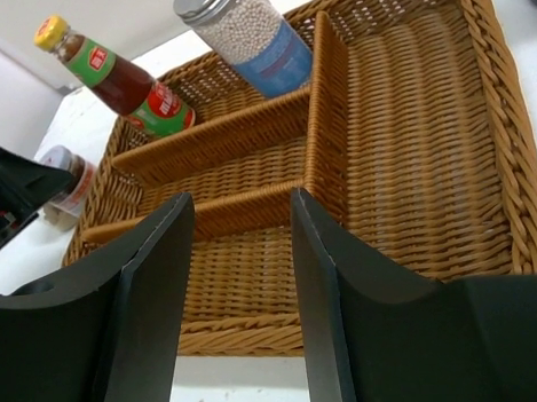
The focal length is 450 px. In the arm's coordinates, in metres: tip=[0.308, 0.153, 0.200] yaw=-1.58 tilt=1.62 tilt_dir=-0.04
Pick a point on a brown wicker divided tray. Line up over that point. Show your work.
Brown wicker divided tray: pixel (410, 138)
Where the gripper would land: (430, 342)
Gap right in the picture ≈ 0.025 m (measured in the arm's xy plane; from this camera angle, the point appears left of the landing spot)
Gap up in the picture ≈ 0.140 m
Picture right, in the arm's axes = (cos(yaw), sin(yaw)) = (cos(-1.58), sin(-1.58)) = (-0.009, -1.000)
Picture up, in the arm's axes = (-sin(yaw), cos(yaw)) = (1.000, -0.009)
Move = gap right · picture right + gap up · picture up = 0.025 · (-0.009, -1.000) + 0.140 · (1.000, -0.009) = (0.140, -0.026) m
Target = tip + move = (0.308, 0.153) + (0.140, -0.026) = (0.448, 0.127) m
Length of the move = √(0.140² + (-0.026)²) = 0.142 m
Already lined up (within 0.02 m)? 0.142 ≥ 0.02, so no
